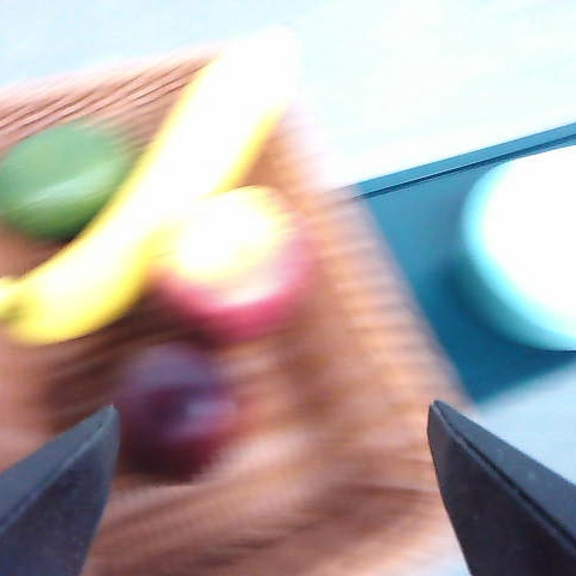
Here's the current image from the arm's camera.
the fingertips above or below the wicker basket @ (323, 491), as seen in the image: Above.
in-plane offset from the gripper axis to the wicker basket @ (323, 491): Right 0.022 metres, down 0.115 metres.
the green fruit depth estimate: 0.274 metres.
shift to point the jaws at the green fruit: Left 0.113 metres, up 0.025 metres.
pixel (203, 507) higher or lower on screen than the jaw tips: Lower.
